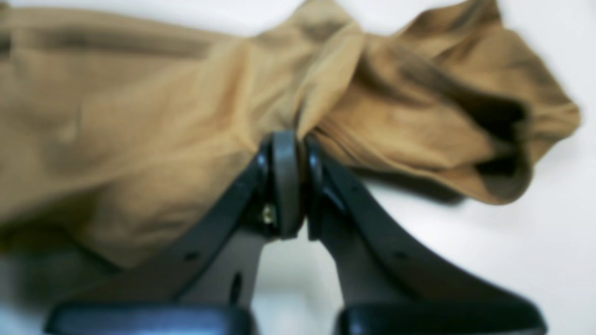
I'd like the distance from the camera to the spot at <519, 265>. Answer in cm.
About 16.7 centimeters from the camera.

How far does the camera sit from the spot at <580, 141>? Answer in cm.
It's roughly 18.6 centimeters from the lens.

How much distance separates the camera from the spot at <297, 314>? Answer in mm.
159 millimeters or so.

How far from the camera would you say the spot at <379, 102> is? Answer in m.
Maybe 0.159 meters.

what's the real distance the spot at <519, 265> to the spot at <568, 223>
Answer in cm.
4.8 centimeters

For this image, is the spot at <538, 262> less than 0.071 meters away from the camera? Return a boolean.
false

